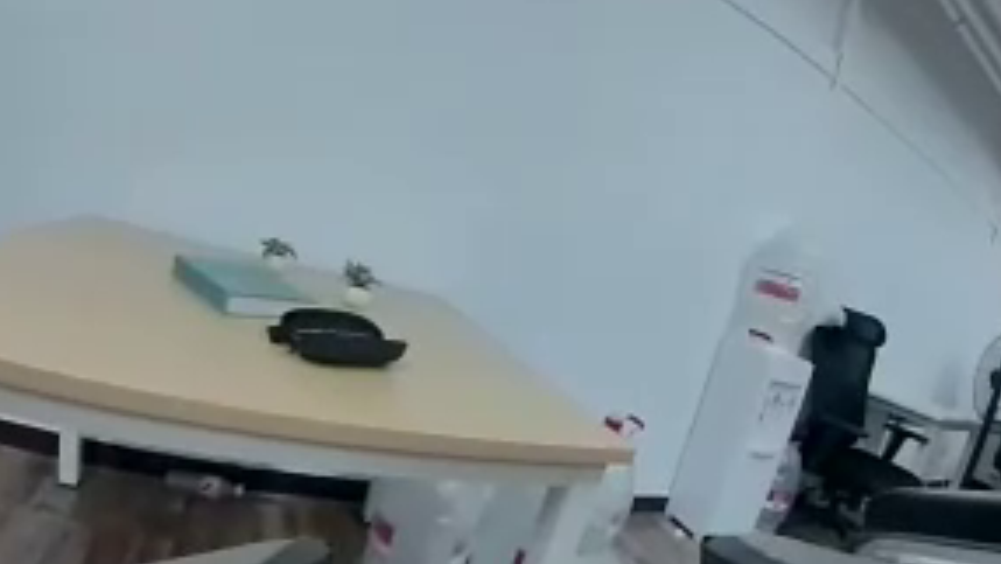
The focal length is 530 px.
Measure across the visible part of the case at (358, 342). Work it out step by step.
Actual span ≈ 19.2 cm
Opposite edges: (271, 325), (405, 352)
Apparent span = √((405 − 271)² + (352 − 325)²) = 137 px
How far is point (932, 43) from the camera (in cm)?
261.7
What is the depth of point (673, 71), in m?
1.863
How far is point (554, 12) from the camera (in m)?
1.637
